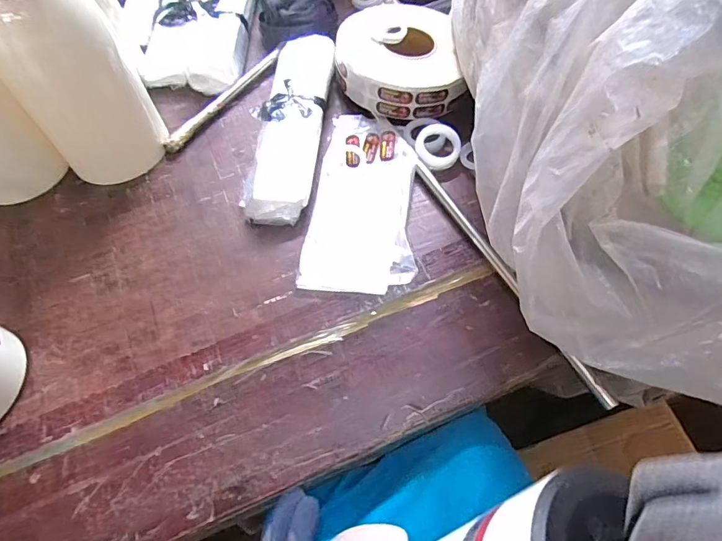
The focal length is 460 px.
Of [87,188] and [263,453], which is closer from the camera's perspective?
[263,453]

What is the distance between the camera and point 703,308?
32.0 cm

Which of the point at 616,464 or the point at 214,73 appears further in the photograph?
the point at 214,73

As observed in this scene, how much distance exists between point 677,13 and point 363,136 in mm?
388

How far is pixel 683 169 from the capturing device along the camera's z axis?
0.349 metres

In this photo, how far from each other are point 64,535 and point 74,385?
0.138m

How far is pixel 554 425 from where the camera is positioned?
2.688ft

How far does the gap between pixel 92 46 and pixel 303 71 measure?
0.264m

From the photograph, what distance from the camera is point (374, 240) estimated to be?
55.2 centimetres

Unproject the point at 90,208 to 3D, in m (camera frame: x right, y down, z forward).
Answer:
(-0.350, -0.080, 0.598)

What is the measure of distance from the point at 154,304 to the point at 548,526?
0.449m

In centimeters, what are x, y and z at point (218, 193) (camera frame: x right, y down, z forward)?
(-18.6, -10.0, 60.2)

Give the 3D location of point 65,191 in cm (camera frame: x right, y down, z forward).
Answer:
(-39.3, -10.5, 61.5)

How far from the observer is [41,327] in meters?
0.511

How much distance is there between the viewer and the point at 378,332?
500 millimetres

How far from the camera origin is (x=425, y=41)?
663 millimetres

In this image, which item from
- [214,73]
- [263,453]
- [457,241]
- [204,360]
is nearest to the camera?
[263,453]

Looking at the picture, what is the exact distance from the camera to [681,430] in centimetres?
60.9

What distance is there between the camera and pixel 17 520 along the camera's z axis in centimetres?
41.2

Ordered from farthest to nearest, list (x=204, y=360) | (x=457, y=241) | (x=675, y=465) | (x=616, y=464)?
(x=616, y=464)
(x=457, y=241)
(x=204, y=360)
(x=675, y=465)

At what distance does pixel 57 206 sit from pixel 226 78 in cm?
29.2

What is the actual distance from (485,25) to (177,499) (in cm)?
51.9

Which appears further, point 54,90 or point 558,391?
point 558,391
